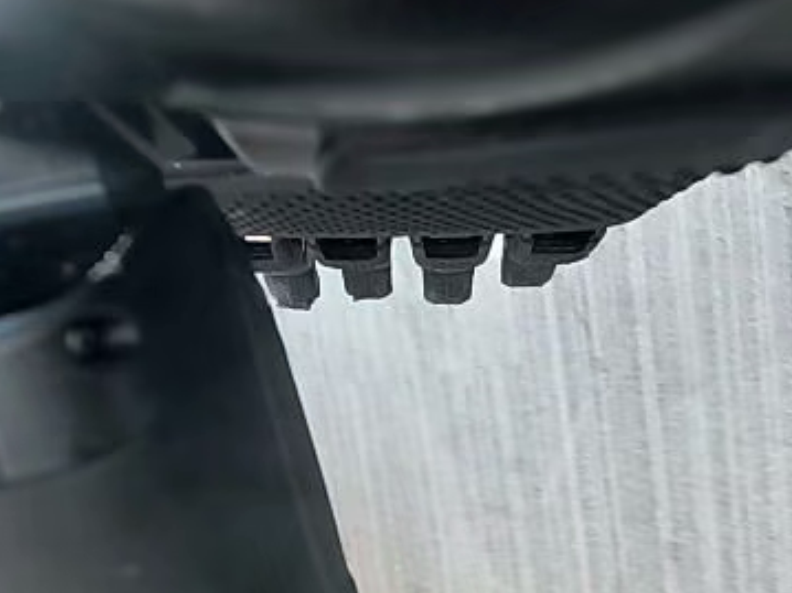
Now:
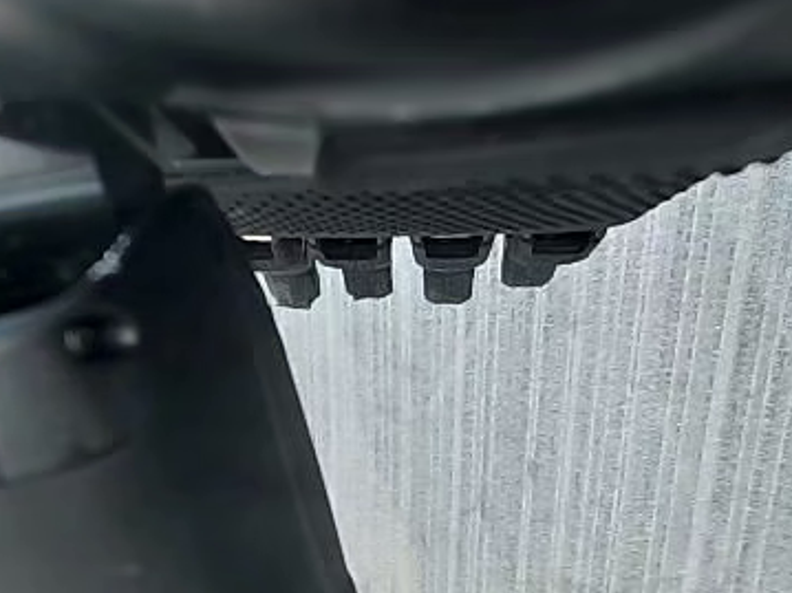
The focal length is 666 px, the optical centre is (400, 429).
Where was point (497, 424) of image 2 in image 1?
[623, 507]
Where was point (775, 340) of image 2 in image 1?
out of view
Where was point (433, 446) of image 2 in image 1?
[554, 540]
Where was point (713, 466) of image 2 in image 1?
out of view
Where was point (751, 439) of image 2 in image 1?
out of view
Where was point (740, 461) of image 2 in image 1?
out of view
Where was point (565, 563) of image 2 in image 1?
out of view
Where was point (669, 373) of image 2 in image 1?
out of view
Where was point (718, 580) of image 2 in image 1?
out of view
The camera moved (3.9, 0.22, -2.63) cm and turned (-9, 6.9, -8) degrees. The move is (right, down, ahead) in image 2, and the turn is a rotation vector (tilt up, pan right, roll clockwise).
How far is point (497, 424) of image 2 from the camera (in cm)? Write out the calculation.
In image 1: (623, 507)
Lens distortion: small
With the camera's turn undone = (623, 507) rotated by (9, -6.9, 8) degrees = (530, 425)
Shift in x = 530 − 497 = 33 px
Pixels from centre = 530 − 400 = 130 px
Depth = (focal length × move right − pixels from centre × move ahead) / shift = (666 × 3.9 − 130 × (-2.63)) / 33 = (2597.4 − (-341.9)) / 33 = 2939.3 / 33 = 89.1 cm
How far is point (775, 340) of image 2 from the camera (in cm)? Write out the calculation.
In image 1: out of view, so can't triangulate
Depth ≈ 62.3 cm
